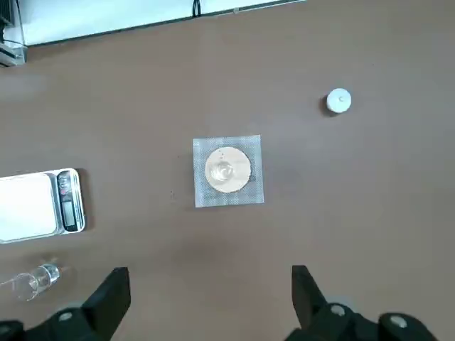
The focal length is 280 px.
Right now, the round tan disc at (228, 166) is 35 centimetres from the gripper tips.
